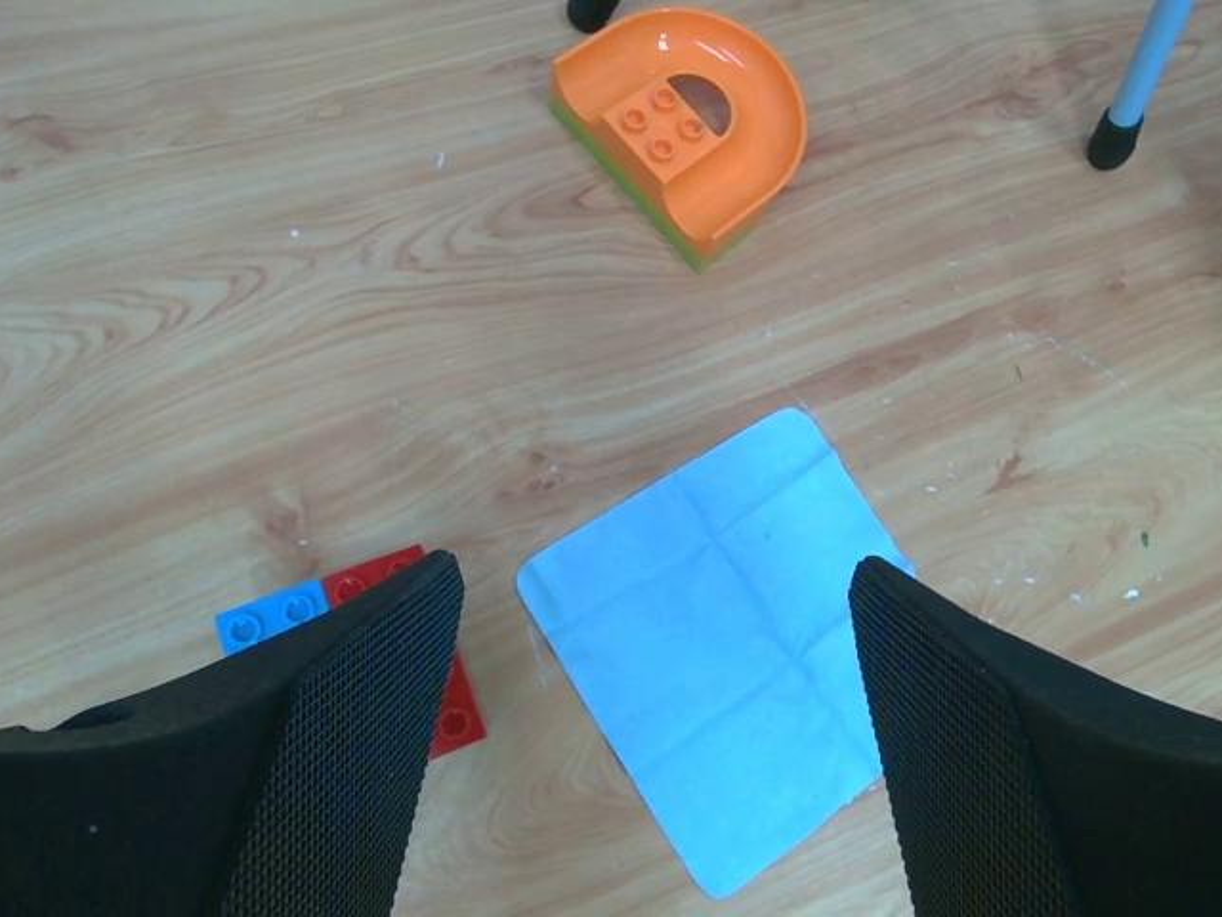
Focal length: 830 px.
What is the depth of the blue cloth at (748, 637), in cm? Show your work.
True size ≈ 13.7 cm
Opposite edges: (655, 484), (849, 801)
Apparent size = sqrt((849 - 655)^2 + (801 - 484)^2) = 372 px
Distance = focal length * true size / apparent size = 830 * 13.7 / 372 = 30.6 cm
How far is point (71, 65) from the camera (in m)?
0.315
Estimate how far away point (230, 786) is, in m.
0.071
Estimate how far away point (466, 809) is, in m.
0.279
